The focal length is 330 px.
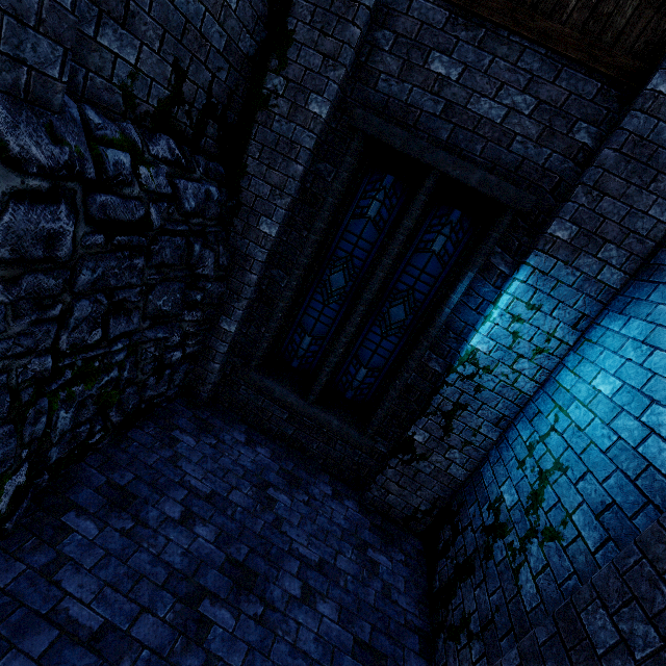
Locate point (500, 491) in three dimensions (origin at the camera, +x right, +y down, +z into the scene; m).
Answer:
(1.95, 1.85, 3.89)

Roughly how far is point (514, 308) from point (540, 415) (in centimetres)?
130

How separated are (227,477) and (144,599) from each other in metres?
1.53

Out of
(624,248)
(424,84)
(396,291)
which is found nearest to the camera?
(624,248)

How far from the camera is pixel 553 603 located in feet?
8.46

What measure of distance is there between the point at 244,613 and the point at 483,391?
3.47 meters

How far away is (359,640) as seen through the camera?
3322mm

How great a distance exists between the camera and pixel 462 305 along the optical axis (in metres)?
4.29

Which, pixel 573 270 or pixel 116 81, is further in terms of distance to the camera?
pixel 573 270

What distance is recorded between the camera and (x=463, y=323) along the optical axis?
433cm

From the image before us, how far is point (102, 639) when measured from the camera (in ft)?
8.21

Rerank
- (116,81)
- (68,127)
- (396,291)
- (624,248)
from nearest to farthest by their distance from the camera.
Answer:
(68,127)
(116,81)
(624,248)
(396,291)

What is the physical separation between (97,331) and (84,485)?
5.38 feet

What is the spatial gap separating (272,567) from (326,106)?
16.9ft

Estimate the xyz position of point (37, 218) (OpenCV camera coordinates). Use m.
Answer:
(-1.87, -0.73, 2.11)

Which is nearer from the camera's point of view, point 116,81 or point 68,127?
point 68,127

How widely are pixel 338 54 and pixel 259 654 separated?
593 centimetres

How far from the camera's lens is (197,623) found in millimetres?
2844

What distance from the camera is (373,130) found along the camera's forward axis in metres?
3.92

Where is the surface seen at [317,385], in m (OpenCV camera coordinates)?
(-0.22, 0.77, 4.86)

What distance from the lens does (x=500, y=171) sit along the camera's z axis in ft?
12.6

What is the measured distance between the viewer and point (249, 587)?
328cm
